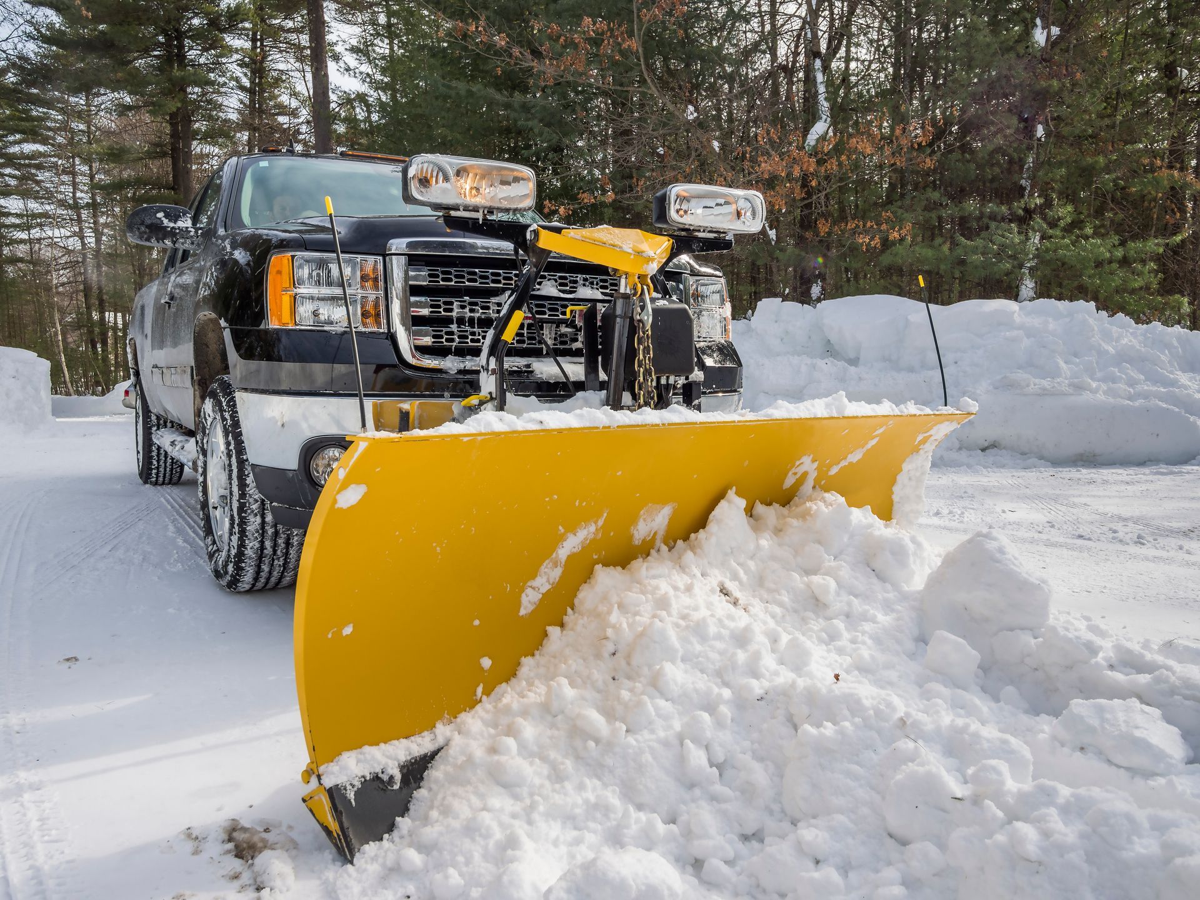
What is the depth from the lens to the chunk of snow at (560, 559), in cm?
214.5
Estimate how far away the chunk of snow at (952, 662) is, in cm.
198.8
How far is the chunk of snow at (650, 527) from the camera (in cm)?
231.8
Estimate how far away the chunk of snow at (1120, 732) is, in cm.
162.0
